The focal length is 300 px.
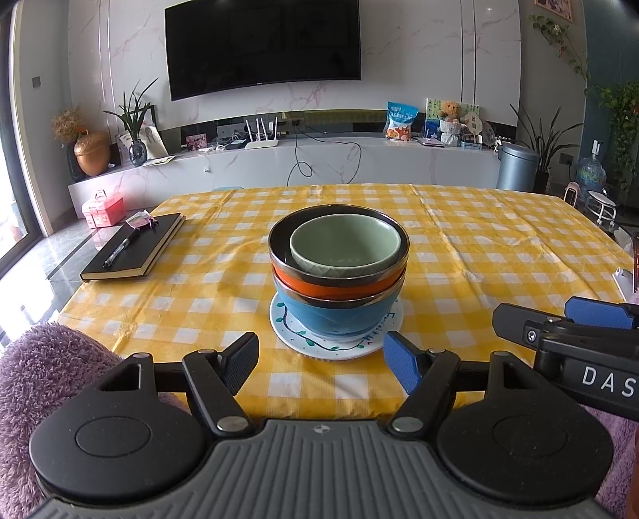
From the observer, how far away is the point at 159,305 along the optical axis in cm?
37.4

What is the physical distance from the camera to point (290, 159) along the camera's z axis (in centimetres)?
169.0

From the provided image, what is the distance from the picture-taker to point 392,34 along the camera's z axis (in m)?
1.43

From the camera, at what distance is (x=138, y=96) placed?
5.224ft

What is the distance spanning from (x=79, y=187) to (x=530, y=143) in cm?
352.8

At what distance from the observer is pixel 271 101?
1721 mm

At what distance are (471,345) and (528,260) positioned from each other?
10.22 inches

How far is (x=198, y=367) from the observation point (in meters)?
0.09

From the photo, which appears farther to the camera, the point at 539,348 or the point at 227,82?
the point at 227,82

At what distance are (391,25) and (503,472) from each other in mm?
2120

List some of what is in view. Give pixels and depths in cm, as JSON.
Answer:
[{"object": "yellow checked tablecloth", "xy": [479, 256], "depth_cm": 45.0}]

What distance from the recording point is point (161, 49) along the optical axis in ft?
4.67

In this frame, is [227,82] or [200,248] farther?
[227,82]

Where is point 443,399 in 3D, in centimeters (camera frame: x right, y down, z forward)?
(3.4, 3.6, 7.1)

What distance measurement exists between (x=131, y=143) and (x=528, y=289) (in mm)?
2309

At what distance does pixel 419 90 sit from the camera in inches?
64.62

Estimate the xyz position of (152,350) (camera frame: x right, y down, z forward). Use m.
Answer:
(-0.201, 0.100, 0.306)

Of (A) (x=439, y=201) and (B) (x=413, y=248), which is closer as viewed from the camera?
(B) (x=413, y=248)
